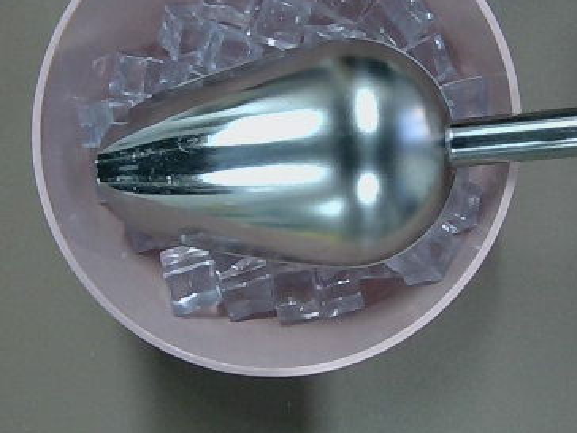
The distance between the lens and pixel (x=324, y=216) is 28.7 cm.
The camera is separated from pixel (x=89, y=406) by 40.6 cm.
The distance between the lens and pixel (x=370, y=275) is 33.3 cm.
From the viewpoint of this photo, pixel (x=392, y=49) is 28.5 cm away.
